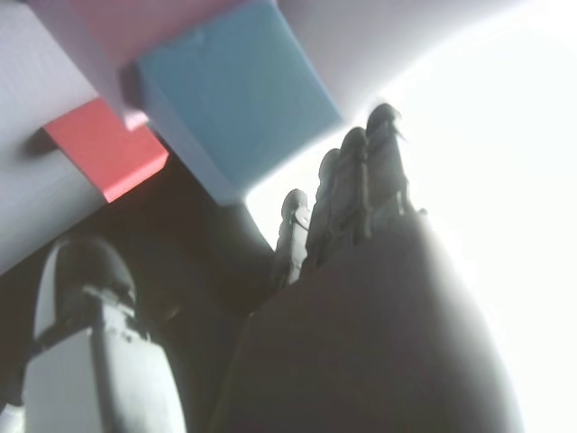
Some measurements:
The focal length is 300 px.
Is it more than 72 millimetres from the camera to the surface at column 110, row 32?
yep
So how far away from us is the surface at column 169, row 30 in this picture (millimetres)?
approximately 102 millimetres
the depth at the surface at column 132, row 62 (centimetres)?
approximately 9.9 centimetres
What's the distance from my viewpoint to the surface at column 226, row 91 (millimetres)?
approximately 113 millimetres
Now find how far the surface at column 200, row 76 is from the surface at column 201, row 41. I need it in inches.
approximately 0.5 inches
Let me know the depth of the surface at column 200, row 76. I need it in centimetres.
approximately 11.0 centimetres
